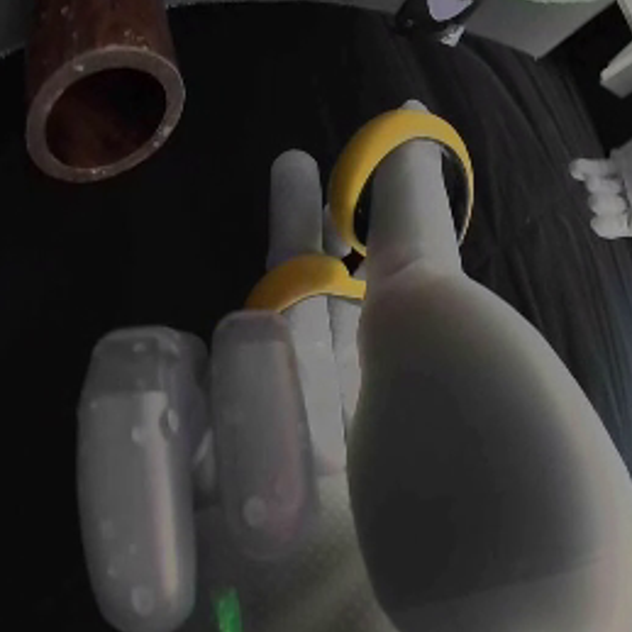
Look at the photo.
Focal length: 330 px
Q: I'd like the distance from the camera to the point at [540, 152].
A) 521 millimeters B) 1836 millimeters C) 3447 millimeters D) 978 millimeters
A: D
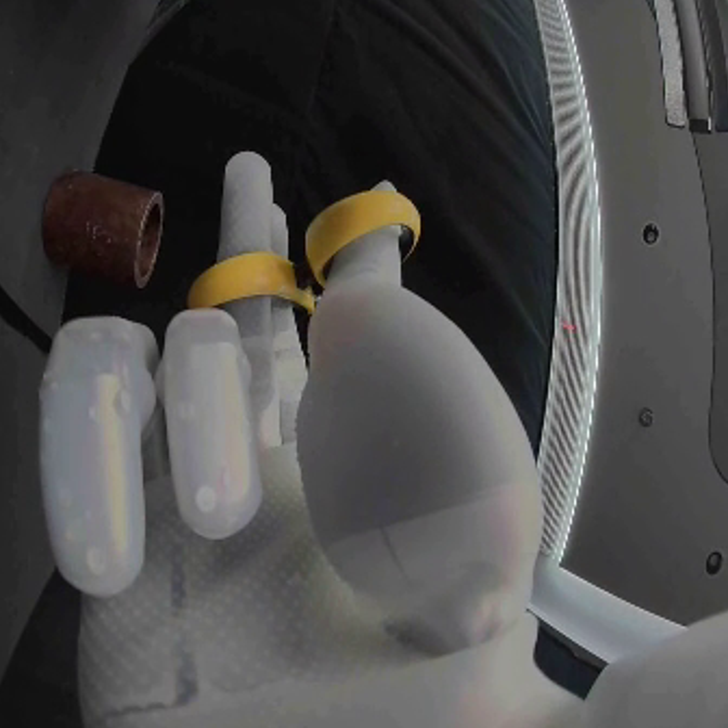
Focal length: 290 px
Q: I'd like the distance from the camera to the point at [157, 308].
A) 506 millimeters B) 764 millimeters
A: A
